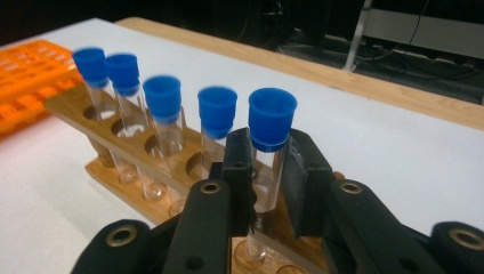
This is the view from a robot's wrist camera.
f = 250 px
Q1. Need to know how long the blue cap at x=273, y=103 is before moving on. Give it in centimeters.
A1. About 1.9 cm

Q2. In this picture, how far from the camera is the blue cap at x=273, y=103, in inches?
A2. About 2.9 in

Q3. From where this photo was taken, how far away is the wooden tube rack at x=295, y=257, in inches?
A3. About 3.2 in

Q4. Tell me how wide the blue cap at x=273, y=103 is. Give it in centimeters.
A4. About 1.2 cm

